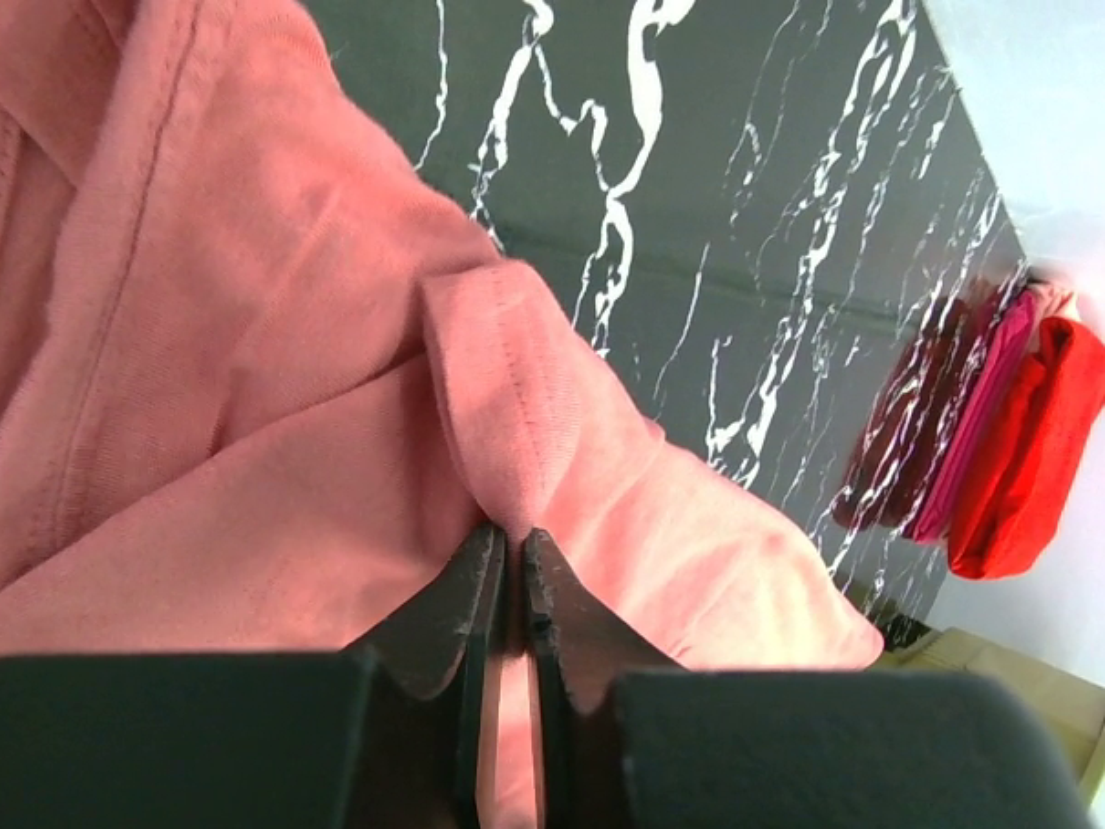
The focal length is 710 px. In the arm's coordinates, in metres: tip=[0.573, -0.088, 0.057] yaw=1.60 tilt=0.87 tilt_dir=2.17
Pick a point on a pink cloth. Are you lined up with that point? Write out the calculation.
Pink cloth: at (247, 375)
Spot straight below the gripper: (444, 497)
Error right in the picture: about -0.036 m
Error up in the picture: about 0.036 m
Picture right, in the arm's axes = (cos(yaw), sin(yaw)) = (cos(1.60), sin(1.60)) = (-0.029, 1.000)
Picture up, in the arm's axes = (-sin(yaw), cos(yaw)) = (-1.000, -0.029)
Move = error right * picture right + error up * picture up = -0.036 * (-0.029, 1.000) + 0.036 * (-1.000, -0.029) = (-0.035, -0.037) m
New position = tip + move = (0.573, -0.088) + (-0.035, -0.037) = (0.538, -0.125) m
Distance to move = sqrt((-0.035)^2 + (-0.037)^2) = 0.051 m
Lined up (within 0.02 m)? 0.051 >= 0.02, so no
